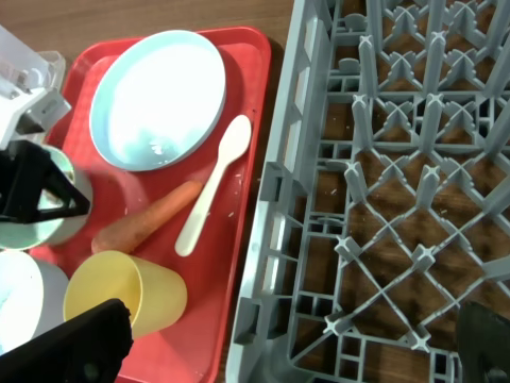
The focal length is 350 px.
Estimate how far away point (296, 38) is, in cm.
27.4
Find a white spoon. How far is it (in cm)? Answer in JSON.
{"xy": [235, 142], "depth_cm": 36.5}
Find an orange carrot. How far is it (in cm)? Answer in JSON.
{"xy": [126, 233], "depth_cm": 34.7}
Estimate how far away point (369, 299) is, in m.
0.282
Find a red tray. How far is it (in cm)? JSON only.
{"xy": [175, 354], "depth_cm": 32.7}
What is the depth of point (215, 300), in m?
0.330
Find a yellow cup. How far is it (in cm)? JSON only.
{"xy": [115, 276], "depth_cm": 30.4}
